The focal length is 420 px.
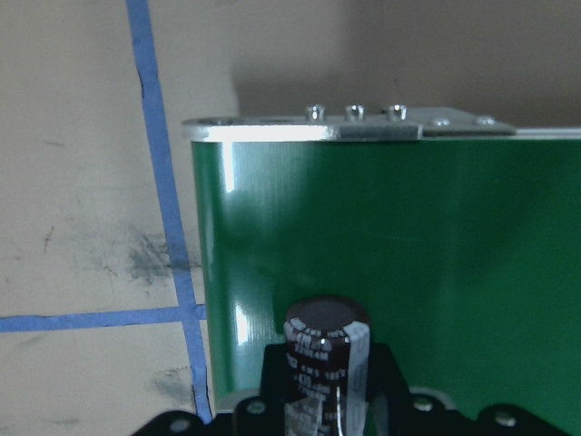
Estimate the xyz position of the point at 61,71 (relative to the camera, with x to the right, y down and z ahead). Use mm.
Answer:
(-113, -71, 203)

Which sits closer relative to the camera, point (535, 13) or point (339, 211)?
point (339, 211)

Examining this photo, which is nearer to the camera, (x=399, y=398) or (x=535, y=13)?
(x=399, y=398)

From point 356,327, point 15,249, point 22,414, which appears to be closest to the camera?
point 356,327

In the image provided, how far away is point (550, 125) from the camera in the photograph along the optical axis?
0.212m

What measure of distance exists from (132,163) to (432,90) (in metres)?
0.156

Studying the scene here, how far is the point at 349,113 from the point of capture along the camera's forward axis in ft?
0.666

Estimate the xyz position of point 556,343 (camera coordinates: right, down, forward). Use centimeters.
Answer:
(10.9, 5.2, 17.3)

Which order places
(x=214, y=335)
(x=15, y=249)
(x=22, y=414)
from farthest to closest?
(x=22, y=414) > (x=15, y=249) > (x=214, y=335)

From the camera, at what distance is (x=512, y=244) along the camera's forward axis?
15.9cm

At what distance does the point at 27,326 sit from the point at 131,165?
12.2 centimetres

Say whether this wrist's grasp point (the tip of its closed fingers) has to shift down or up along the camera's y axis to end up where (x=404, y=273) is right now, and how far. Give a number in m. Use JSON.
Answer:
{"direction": "up", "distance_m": 0.037}

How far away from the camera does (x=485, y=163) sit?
0.147m

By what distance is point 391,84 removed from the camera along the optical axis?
20.5 cm

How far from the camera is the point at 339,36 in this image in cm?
19.8

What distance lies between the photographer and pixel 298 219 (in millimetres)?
154

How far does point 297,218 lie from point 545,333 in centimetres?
11.4

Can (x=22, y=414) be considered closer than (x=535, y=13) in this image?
No

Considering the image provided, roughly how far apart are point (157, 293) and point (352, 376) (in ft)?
0.466

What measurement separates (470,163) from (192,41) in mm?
138

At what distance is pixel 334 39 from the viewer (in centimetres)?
19.9

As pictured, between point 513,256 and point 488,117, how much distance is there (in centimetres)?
7.9

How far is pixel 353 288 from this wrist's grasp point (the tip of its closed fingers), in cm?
3.3

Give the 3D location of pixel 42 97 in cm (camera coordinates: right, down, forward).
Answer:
(-12.5, -5.9, 20.7)

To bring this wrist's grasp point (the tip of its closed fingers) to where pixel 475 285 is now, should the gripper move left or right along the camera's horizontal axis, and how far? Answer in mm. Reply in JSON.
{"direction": "right", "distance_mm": 59}

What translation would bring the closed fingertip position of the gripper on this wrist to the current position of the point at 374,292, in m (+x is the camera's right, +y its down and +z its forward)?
(0.019, -0.029, 0.003)

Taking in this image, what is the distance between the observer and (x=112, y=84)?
0.673ft
